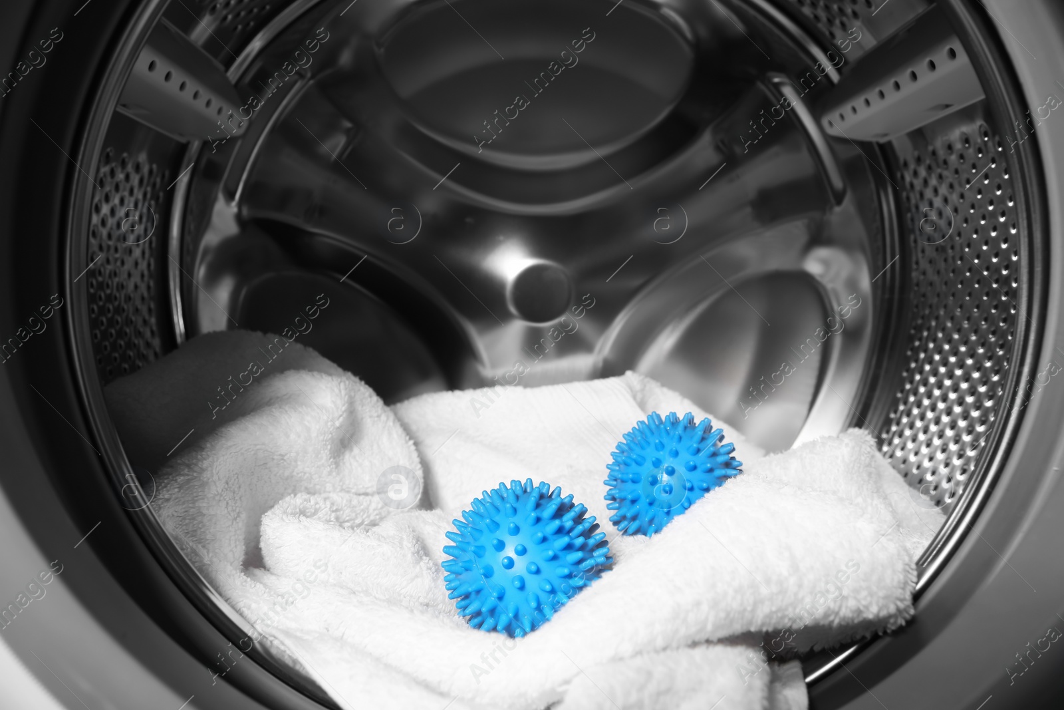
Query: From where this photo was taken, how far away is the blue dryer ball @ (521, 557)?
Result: About 16.6 inches from the camera.
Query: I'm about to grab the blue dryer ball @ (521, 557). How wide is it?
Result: About 2.6 inches, judging by the image.
